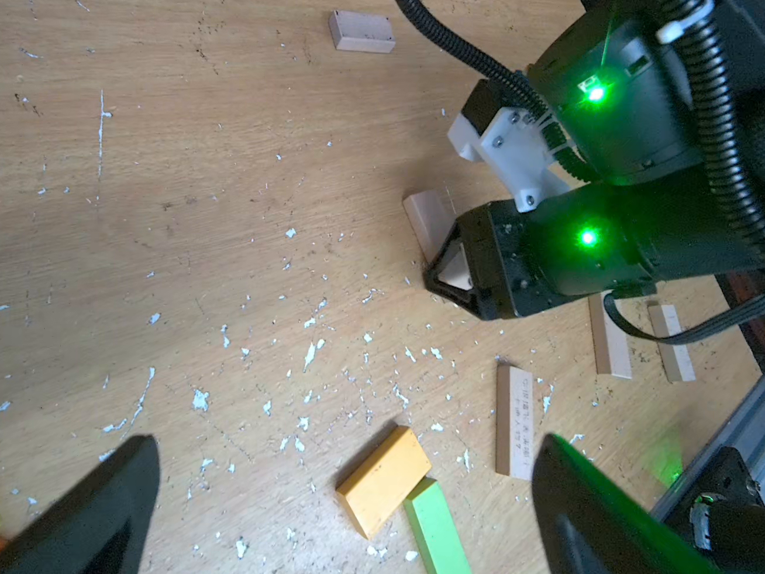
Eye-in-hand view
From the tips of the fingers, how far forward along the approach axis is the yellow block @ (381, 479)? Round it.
9 cm or so.

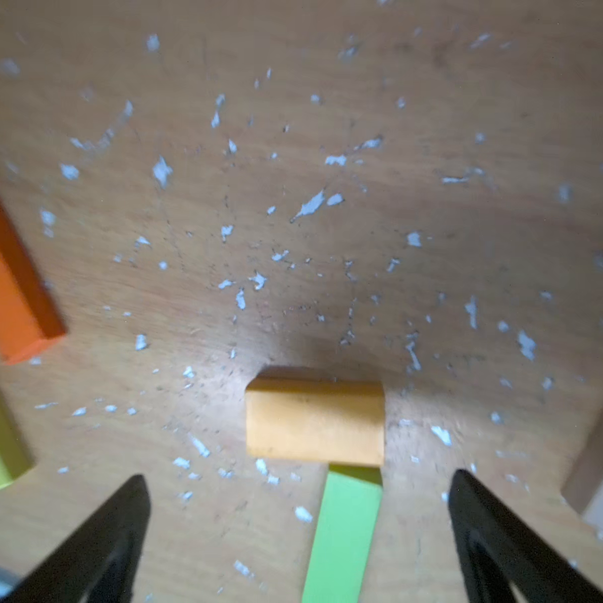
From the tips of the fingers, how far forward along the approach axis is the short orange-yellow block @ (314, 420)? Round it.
4 cm or so.

